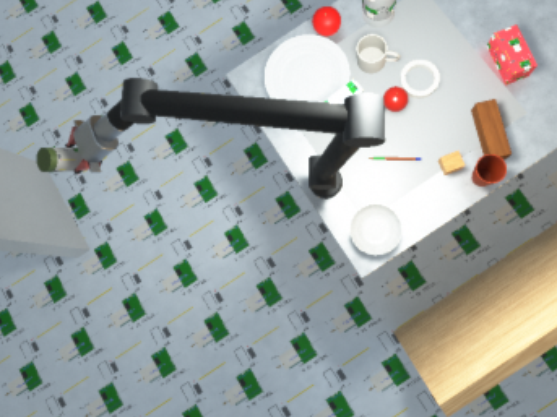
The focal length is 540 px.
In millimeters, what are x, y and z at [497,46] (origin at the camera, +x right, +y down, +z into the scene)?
(554, -410, 1310)

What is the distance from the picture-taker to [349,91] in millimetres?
1239

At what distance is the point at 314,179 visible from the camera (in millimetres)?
1231

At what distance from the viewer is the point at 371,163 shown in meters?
1.385

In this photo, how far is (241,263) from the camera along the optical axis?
7.047 feet

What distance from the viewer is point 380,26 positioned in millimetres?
1426

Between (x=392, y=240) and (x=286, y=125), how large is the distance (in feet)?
1.869

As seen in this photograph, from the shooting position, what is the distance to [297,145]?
1.422m

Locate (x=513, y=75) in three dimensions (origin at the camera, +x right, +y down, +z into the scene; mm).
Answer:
(586, -331, 1294)

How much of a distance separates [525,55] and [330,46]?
19.47 inches

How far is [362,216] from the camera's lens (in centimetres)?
136.0

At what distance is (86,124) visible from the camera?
42.48 inches

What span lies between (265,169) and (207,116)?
4.072ft

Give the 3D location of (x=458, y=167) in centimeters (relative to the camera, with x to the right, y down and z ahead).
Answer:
(44.6, -10.1, 130.5)

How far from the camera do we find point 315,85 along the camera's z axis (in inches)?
56.39
